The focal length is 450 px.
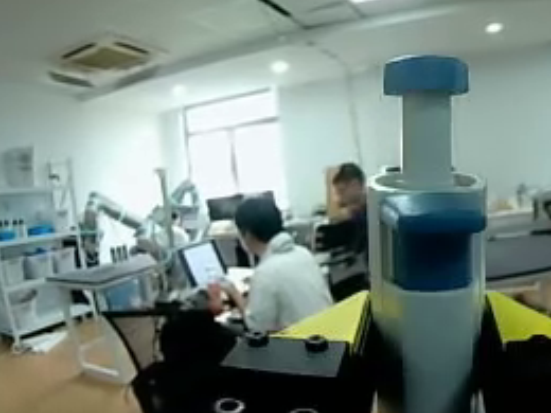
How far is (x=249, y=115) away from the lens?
5.890 metres

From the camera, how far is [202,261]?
242.9 cm

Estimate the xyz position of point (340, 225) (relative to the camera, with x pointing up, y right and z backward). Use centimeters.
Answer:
(-10.8, 36.2, -252.8)

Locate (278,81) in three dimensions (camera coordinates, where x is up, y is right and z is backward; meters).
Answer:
(1.521, 0.007, -5.439)

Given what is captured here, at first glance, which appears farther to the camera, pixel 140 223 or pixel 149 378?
pixel 140 223

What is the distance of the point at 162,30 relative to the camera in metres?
3.612

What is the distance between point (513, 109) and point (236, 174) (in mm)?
3649

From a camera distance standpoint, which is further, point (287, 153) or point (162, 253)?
point (287, 153)

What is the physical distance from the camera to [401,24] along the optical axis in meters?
3.675

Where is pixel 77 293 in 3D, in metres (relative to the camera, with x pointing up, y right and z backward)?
(-1.041, -2.330, -4.772)

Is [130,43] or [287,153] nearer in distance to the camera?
[130,43]

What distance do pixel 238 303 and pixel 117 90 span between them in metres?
3.600

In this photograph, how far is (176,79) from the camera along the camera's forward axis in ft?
15.949

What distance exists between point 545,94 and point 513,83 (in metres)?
0.416

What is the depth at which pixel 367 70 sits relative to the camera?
5.236 meters

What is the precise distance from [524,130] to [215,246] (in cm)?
394.7

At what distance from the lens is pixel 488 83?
4.693 m

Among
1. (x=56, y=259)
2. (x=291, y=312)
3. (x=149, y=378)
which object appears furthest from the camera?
(x=56, y=259)

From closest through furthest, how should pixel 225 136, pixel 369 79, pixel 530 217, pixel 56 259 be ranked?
pixel 530 217 → pixel 56 259 → pixel 369 79 → pixel 225 136

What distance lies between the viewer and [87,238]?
2.923m

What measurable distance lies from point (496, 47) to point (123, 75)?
4386mm

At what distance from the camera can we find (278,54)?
14.239ft

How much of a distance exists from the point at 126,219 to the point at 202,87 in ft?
9.763
